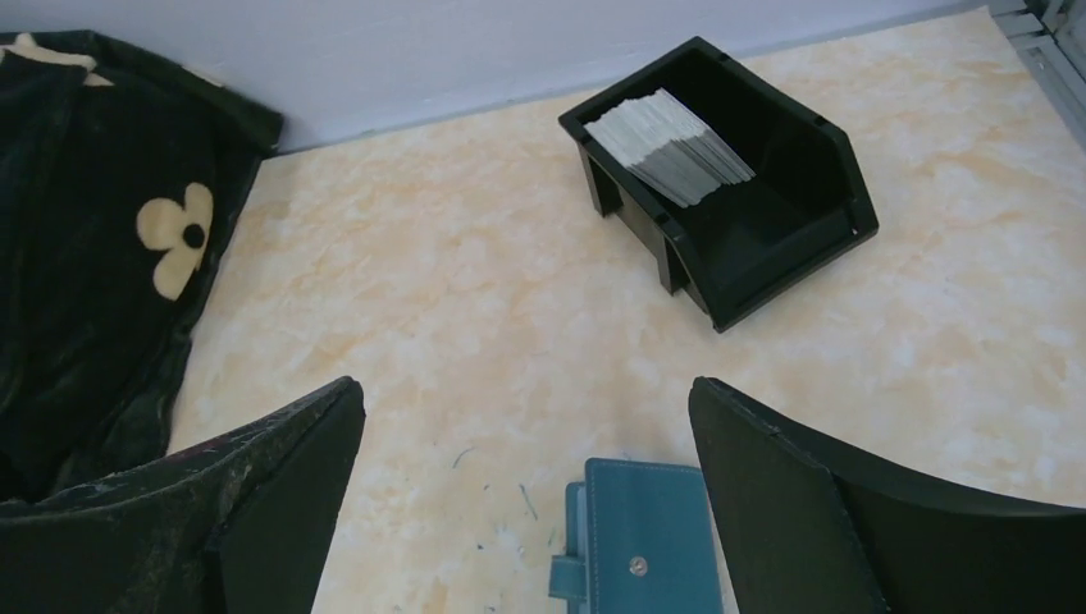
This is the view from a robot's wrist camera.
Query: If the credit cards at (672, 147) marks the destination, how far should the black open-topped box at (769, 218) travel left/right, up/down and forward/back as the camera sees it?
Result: left 3.0 inches, up 1.6 inches, back 1.3 inches
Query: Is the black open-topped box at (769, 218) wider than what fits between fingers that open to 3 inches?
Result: yes
